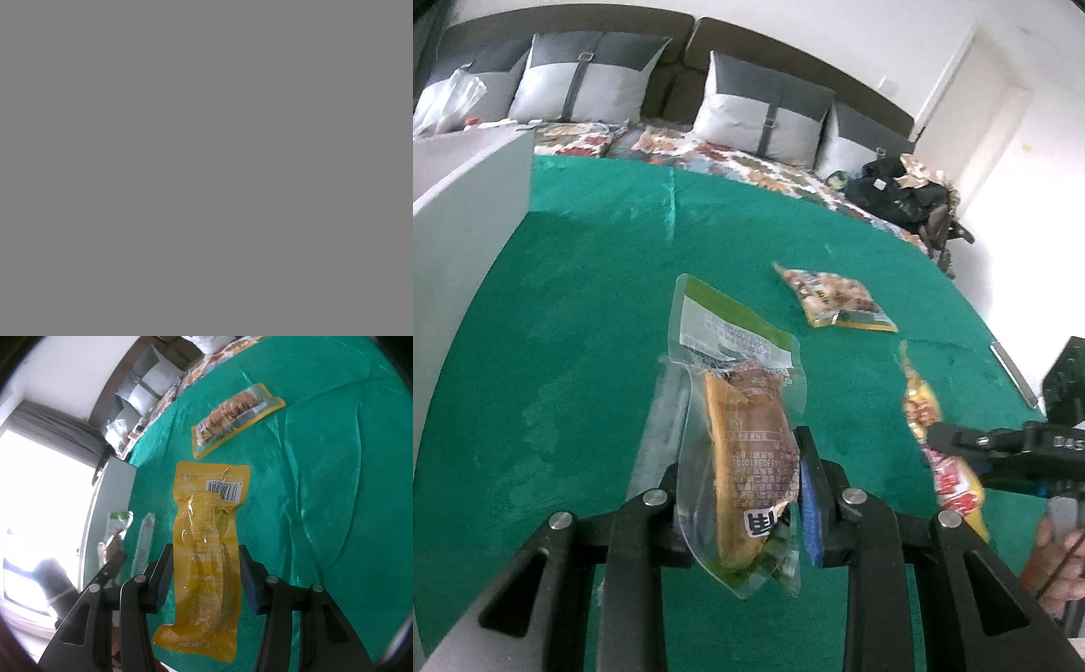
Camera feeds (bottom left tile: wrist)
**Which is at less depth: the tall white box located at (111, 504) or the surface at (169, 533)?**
The surface at (169, 533) sits closer.

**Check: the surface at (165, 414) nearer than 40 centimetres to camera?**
No

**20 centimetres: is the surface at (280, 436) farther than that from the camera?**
No

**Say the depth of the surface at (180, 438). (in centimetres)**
Close to 32.3 centimetres.

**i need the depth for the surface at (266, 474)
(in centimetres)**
15.1 centimetres, roughly.

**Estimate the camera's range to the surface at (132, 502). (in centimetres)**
Maybe 40.6 centimetres.

